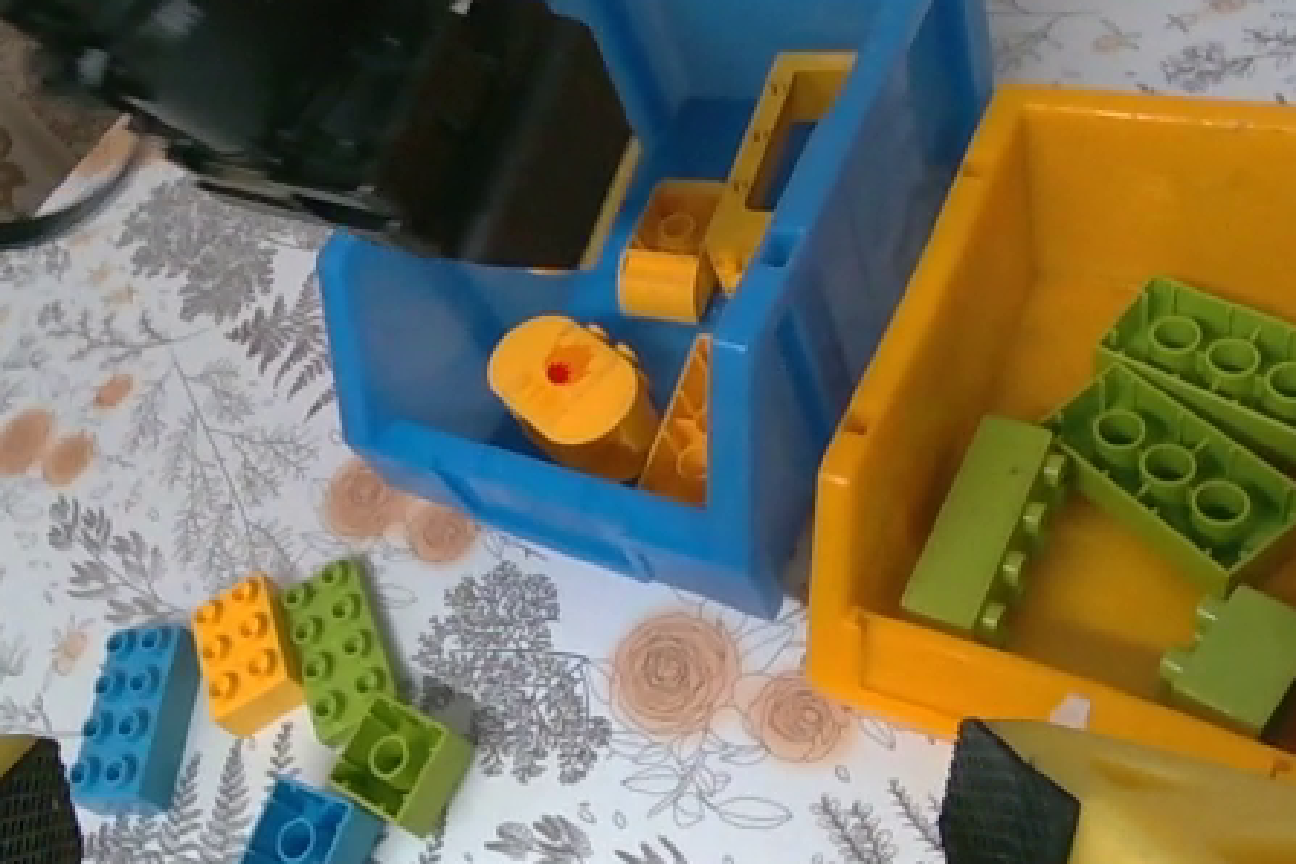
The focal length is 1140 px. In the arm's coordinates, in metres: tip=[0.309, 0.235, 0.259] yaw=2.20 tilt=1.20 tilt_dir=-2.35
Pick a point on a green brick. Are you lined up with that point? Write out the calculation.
Green brick: pixel (1262, 378)
Spot straight below the gripper: below the image
Offset right in the image ≈ 0.137 m
Offset up in the image ≈ 0.160 m
Image right, in the arm's axes = (cos(yaw), sin(yaw)) = (cos(2.20), sin(2.20)) = (-0.589, 0.808)
Image up, in the arm's axes = (-sin(yaw), cos(yaw)) = (-0.808, -0.589)
Move = offset right * image right + offset up * image up = 0.137 * (-0.589, 0.808) + 0.160 * (-0.808, -0.589) = (-0.210, 0.016) m
Target = tip + move = (0.309, 0.235) + (-0.210, 0.016) = (0.099, 0.251) m
Length of the move = sqrt((-0.210)^2 + 0.016^2) = 0.211 m
Lined up (within 0.02 m)? 0.211 >= 0.02, so no
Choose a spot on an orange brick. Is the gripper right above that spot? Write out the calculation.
Orange brick: pixel (250, 676)
Spot straight below the gripper: below the image
Offset right in the image ≈ -0.185 m
Offset up in the image ≈ 0.141 m
Image right, in the arm's axes = (cos(yaw), sin(yaw)) = (cos(2.20), sin(2.20)) = (-0.589, 0.808)
Image up, in the arm's axes = (-sin(yaw), cos(yaw)) = (-0.808, -0.589)
Move = offset right * image right + offset up * image up = -0.185 * (-0.589, 0.808) + 0.141 * (-0.808, -0.589) = (-0.005, -0.233) m
Target = tip + move = (0.309, 0.235) + (-0.005, -0.233) = (0.304, 0.002) m
Length of the move = sqrt((-0.005)^2 + (-0.233)^2) = 0.233 m
Lined up (within 0.02 m)? 0.233 >= 0.02, so no
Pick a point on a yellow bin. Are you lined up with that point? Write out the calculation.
Yellow bin: pixel (1088, 192)
Spot straight below the gripper: below the image
Offset right in the image ≈ 0.114 m
Offset up in the image ≈ 0.221 m
Image right, in the arm's axes = (cos(yaw), sin(yaw)) = (cos(2.20), sin(2.20)) = (-0.589, 0.808)
Image up, in the arm's axes = (-sin(yaw), cos(yaw)) = (-0.808, -0.589)
Move = offset right * image right + offset up * image up = 0.114 * (-0.589, 0.808) + 0.221 * (-0.808, -0.589) = (-0.246, -0.038) m
Target = tip + move = (0.309, 0.235) + (-0.246, -0.038) = (0.063, 0.197) m
Length of the move = sqrt((-0.246)^2 + (-0.038)^2) = 0.249 m
Lined up (within 0.02 m)? 0.249 >= 0.02, so no
